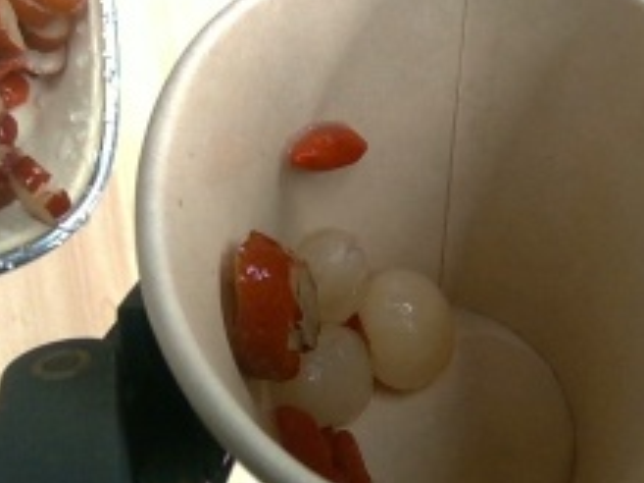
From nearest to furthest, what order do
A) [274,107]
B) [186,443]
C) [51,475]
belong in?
1. [51,475]
2. [186,443]
3. [274,107]

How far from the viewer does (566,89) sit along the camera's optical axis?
4.36 inches

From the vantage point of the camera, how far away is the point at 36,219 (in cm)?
16.5

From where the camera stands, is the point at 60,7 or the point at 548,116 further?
the point at 60,7

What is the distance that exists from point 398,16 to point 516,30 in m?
0.02

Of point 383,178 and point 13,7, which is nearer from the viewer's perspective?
point 383,178

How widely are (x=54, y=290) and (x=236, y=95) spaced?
24.1 cm

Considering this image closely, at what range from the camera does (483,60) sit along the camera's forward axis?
118 mm

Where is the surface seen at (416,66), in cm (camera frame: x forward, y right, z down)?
(12.1, 1.8, -3.4)

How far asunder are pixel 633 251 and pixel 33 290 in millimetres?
263

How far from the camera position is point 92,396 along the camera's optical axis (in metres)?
0.07

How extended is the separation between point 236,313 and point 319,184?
1.86 inches

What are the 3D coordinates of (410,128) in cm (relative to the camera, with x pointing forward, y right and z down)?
(13.4, 1.9, -2.4)

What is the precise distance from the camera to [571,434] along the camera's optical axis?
134 millimetres

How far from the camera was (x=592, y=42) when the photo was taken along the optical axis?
3.91 inches

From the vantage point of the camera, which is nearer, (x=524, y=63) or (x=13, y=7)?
(x=524, y=63)

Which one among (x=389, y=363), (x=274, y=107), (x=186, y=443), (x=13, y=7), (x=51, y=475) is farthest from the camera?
(x=13, y=7)

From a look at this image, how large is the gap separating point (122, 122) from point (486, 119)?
252 millimetres

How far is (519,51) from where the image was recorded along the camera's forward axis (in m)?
0.11

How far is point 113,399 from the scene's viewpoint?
0.07 m

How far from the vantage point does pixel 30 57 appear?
17.6 cm

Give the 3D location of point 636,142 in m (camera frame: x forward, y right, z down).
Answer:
(0.097, 0.050, -0.016)
